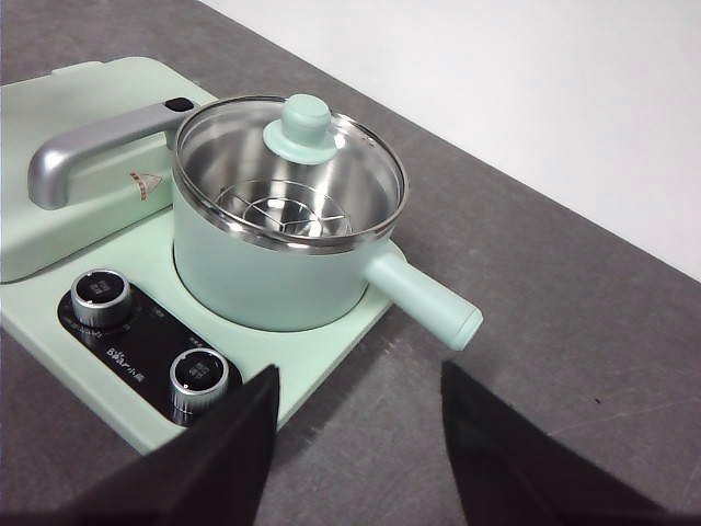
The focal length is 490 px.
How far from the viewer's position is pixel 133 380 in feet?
0.955

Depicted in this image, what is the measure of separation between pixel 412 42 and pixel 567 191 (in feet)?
0.970

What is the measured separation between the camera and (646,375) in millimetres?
494

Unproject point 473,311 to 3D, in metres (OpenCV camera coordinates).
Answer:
(0.073, 0.032, 0.314)

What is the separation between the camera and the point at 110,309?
11.84 inches

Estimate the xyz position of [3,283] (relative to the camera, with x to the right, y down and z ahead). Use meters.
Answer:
(-0.225, 0.014, 0.313)

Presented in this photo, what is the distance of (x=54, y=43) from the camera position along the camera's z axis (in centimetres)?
61.8

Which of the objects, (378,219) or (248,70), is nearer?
(378,219)

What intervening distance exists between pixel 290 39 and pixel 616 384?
0.660 m

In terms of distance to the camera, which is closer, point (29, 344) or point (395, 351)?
point (29, 344)

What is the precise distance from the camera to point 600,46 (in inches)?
22.65

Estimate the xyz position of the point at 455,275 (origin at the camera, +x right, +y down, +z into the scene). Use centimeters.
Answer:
(10.1, 1.5, 52.1)

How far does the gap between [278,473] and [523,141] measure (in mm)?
534

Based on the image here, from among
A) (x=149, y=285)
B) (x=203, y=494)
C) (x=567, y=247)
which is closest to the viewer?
(x=203, y=494)

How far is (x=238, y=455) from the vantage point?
0.090 meters

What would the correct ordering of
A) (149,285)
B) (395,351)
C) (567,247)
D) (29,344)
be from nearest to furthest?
(29,344), (149,285), (395,351), (567,247)

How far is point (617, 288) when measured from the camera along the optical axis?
22.87 inches

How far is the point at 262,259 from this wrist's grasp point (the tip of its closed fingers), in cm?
18.2

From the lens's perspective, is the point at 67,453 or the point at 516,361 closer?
the point at 67,453

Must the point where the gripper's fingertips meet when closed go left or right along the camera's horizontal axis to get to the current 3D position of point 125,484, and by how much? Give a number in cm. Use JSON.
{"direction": "left", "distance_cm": 3.5}

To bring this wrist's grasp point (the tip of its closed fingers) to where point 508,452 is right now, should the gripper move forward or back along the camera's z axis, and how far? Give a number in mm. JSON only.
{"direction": "back", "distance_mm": 43}

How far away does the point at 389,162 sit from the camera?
0.364 meters

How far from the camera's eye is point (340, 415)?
0.373 meters

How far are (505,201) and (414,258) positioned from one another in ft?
0.659

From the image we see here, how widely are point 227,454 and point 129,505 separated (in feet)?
0.063

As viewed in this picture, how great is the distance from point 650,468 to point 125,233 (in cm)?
46.3

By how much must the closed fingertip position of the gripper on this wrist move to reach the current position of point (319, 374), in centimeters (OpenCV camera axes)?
(-2.8, 4.6, 20.7)
